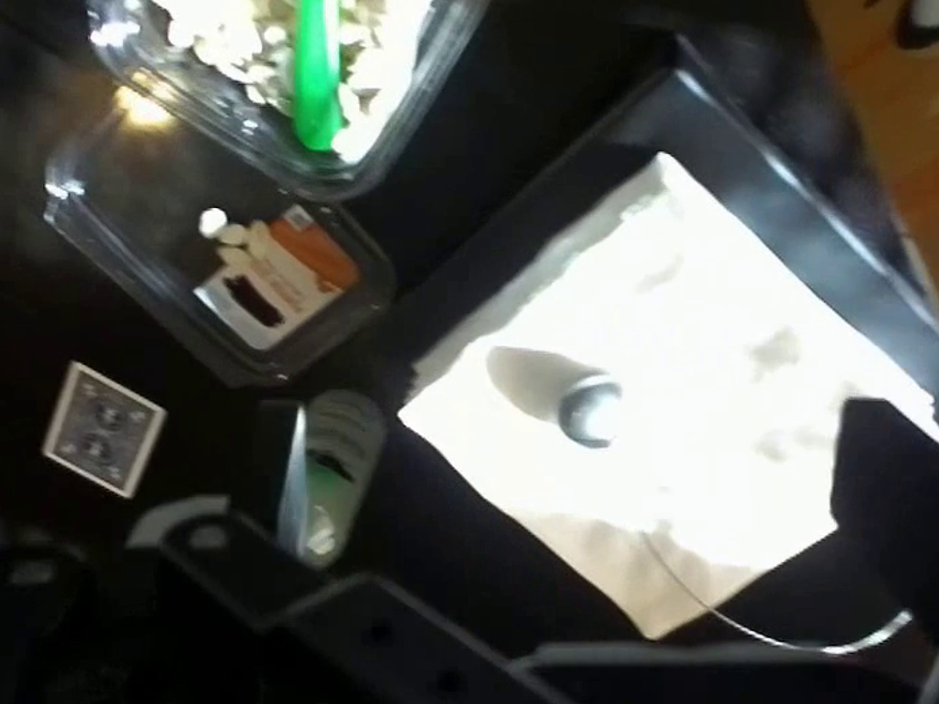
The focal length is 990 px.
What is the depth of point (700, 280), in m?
0.391
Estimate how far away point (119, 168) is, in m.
0.523
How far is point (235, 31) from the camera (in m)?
0.433
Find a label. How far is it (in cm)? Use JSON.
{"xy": [289, 268], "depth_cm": 52.9}
